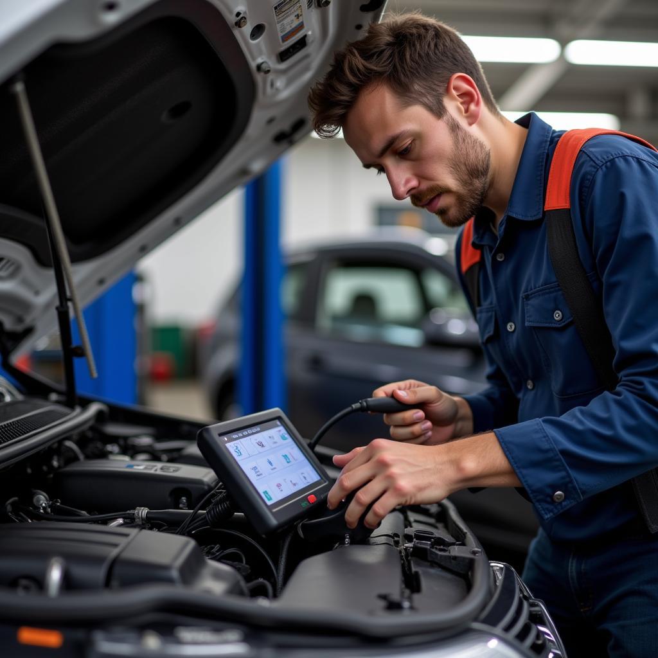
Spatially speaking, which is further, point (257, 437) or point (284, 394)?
point (284, 394)

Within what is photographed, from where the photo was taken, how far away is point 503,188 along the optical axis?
1375 mm

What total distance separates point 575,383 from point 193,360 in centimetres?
1023

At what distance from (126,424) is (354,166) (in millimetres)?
10441

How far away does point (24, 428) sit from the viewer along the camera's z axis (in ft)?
4.45

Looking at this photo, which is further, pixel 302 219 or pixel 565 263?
pixel 302 219

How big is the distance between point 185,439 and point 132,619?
3.81 ft

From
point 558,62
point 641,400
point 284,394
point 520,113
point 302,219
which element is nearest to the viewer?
point 641,400

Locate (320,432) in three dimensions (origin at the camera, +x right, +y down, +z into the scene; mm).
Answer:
(-16, 206, 1370)

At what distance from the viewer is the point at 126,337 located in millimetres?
3268

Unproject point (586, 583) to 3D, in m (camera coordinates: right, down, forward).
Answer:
(0.48, 0.47, 1.27)

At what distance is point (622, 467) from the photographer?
1.04 m

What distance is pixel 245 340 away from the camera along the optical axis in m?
3.75

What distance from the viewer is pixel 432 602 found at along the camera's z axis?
906mm

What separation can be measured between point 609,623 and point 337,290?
2929 mm

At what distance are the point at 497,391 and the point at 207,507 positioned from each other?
2.40 feet

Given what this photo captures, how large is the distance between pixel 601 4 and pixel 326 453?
6373 mm

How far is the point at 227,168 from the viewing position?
174 centimetres

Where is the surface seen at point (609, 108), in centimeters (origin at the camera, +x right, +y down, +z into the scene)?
(423, -333, 1044)

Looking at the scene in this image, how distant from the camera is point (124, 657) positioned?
704 mm

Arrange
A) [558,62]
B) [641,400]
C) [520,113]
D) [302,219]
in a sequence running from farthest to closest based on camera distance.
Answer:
1. [302,219]
2. [520,113]
3. [558,62]
4. [641,400]

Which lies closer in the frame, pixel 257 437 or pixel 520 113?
pixel 257 437

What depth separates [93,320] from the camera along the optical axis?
324 cm
